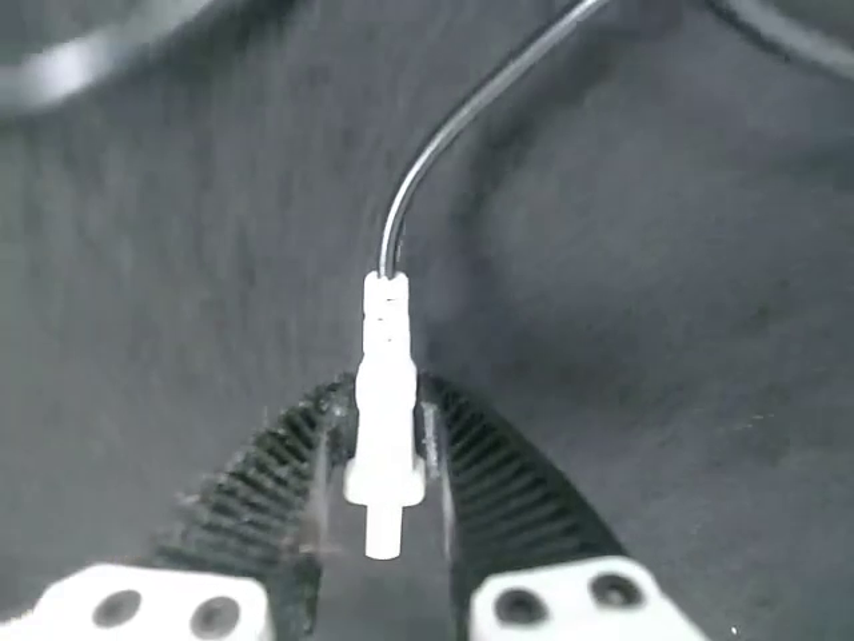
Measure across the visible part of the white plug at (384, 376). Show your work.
Physical size ≈ 5.6 cm
Endpoints: (384, 278), (384, 558)
Size in the image = 558 − 278 = 280 px
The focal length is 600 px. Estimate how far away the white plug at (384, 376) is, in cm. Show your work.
Depth = focal length × physical size ÷ size in the image = 600 × 5.6 ÷ 280 = 12.0 cm
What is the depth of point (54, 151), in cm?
12.2
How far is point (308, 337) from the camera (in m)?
0.140
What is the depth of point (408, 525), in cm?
16.8
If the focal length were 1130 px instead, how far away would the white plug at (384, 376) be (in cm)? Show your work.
Depth = focal length × physical size ÷ size in the image = 1130 × 5.6 ÷ 280 = 22.6 cm
